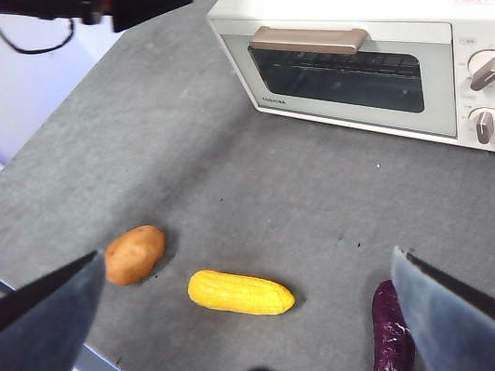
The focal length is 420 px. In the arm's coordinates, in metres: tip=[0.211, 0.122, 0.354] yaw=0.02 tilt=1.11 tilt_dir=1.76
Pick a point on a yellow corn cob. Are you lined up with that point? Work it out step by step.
Yellow corn cob: pixel (215, 290)
Going straight down, the gripper lands: below the picture
Gap right in the picture ≈ -0.148 m
Gap up in the picture ≈ 0.152 m
Picture right, in the arm's axes = (cos(yaw), sin(yaw)) = (cos(0.02), sin(0.02)) = (1.000, 0.020)
Picture up, in the arm's axes = (-sin(yaw), cos(yaw)) = (-0.020, 1.000)
Move = gap right × picture right + gap up × picture up = -0.148 × (1.000, 0.020) + 0.152 × (-0.020, 1.000) = (-0.151, 0.149) m
New position = tip + move = (0.211, 0.122) + (-0.151, 0.149) = (0.060, 0.271) m
Length of the move = √((-0.151)² + 0.149²) = 0.212 m
Lined up (within 0.02 m)? 0.212 ≥ 0.02, so no
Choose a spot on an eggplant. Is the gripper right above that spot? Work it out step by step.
Eggplant: pixel (394, 346)
Going straight down, the gripper lands: below the picture
Gap right in the picture ≈ 0.037 m
Gap up in the picture ≈ 0.070 m
Picture right, in the arm's axes = (cos(yaw), sin(yaw)) = (cos(0.02), sin(0.02)) = (1.000, 0.020)
Picture up, in the arm's axes = (-sin(yaw), cos(yaw)) = (-0.020, 1.000)
Move = gap right × picture right + gap up × picture up = 0.037 × (1.000, 0.020) + 0.070 × (-0.020, 1.000) = (0.036, 0.071) m
New position = tip + move = (0.211, 0.122) + (0.036, 0.071) = (0.247, 0.193) m
Length of the move = √(0.036² + 0.071²) = 0.080 m
Lined up (within 0.02 m)? 0.080 ≥ 0.02, so no
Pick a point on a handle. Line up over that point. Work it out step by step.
Handle: pixel (308, 41)
Going straight down, the gripper lands: below the picture
Gap right in the picture ≈ 0.015 m
Gap up in the picture ≈ 0.329 m
Picture right, in the arm's axes = (cos(yaw), sin(yaw)) = (cos(0.02), sin(0.02)) = (1.000, 0.020)
Picture up, in the arm's axes = (-sin(yaw), cos(yaw)) = (-0.020, 1.000)
Move = gap right × picture right + gap up × picture up = 0.015 × (1.000, 0.020) + 0.329 × (-0.020, 1.000) = (0.008, 0.329) m
New position = tip + move = (0.211, 0.122) + (0.008, 0.329) = (0.219, 0.451) m
Length of the move = √(0.008² + 0.329²) = 0.329 m
Lined up already (within 0.02 m)? 0.329 ≥ 0.02, so no
